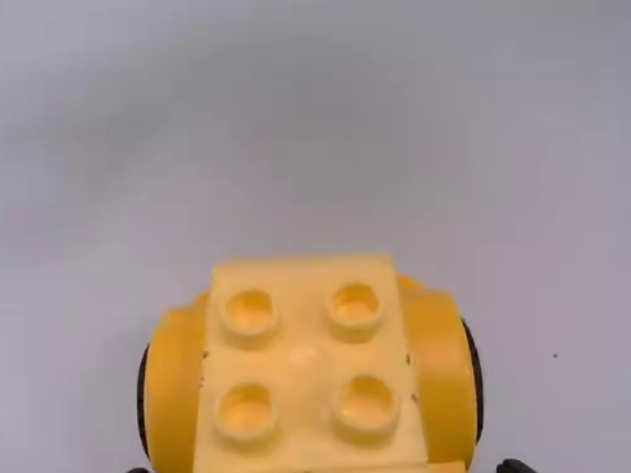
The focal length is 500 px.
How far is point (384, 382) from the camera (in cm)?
7.1
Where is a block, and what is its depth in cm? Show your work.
Position in the image: (309, 383)
Edge pixels: (203, 371), (409, 359)
Size in pixels = √((409 − 203)² + (371 − 359)²) = 206 px
True size ≈ 3.1 cm
Depth = focal length × true size / size in pixels = 500 × 3.1 / 206 = 7.5 cm
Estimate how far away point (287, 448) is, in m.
0.07
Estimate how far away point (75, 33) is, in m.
0.22
